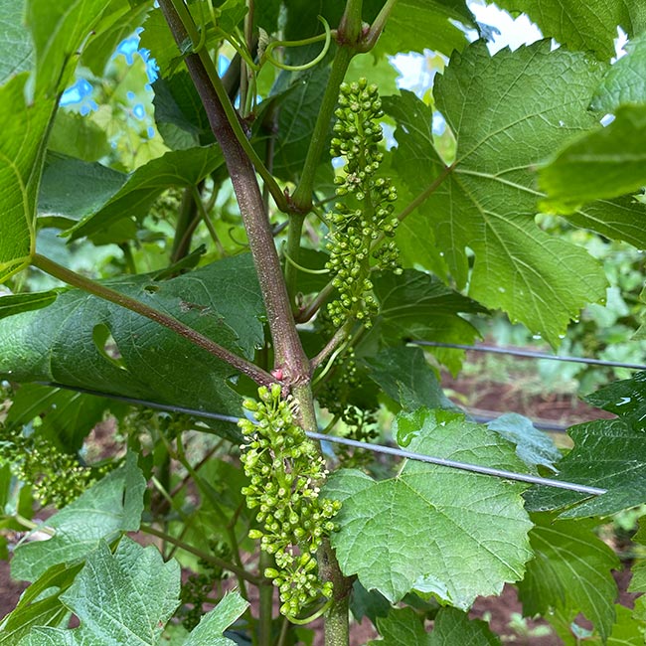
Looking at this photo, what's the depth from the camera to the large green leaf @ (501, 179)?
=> That's 50.0 cm.
